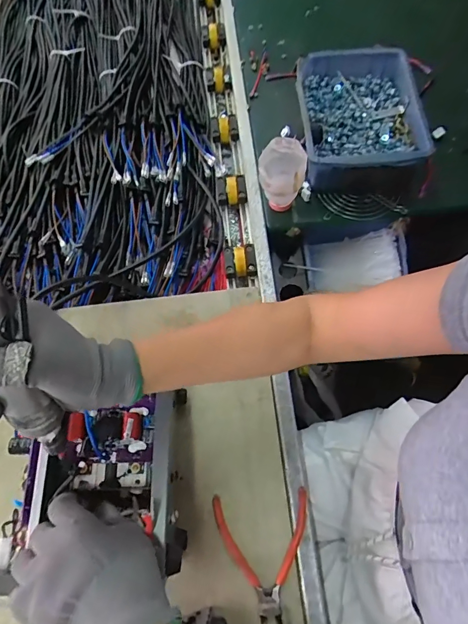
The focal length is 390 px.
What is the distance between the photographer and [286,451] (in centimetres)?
50.3

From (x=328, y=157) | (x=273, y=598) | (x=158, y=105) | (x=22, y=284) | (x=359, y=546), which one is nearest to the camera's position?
(x=273, y=598)

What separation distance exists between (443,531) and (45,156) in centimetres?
83.9

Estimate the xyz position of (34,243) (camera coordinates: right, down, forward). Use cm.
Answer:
(-34.6, -12.0, 67.5)

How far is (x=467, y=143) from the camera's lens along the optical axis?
0.663 m

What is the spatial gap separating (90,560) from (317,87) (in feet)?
2.366

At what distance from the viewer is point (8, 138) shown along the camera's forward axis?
2.598ft

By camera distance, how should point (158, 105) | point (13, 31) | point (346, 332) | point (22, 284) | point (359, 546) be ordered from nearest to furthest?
1. point (346, 332)
2. point (359, 546)
3. point (22, 284)
4. point (158, 105)
5. point (13, 31)

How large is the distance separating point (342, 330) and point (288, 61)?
63.7cm

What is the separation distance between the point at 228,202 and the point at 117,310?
27.5 cm

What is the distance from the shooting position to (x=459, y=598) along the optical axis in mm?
242

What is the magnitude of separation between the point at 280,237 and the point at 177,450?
0.357m

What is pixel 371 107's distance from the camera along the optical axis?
64.7 centimetres

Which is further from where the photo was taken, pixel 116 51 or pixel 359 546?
pixel 116 51

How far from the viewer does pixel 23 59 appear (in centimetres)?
89.1

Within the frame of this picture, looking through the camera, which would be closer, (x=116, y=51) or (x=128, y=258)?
(x=128, y=258)

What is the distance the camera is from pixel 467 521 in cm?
25.2

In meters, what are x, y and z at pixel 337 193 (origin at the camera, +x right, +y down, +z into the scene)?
(0.168, -0.193, 0.632)

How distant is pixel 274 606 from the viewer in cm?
43.9

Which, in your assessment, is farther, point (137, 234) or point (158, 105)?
point (158, 105)

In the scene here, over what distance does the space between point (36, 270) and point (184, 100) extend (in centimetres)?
46.4

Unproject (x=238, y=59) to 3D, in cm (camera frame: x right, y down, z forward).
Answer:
(0.9, -50.0, 77.2)

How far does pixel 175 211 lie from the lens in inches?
27.33
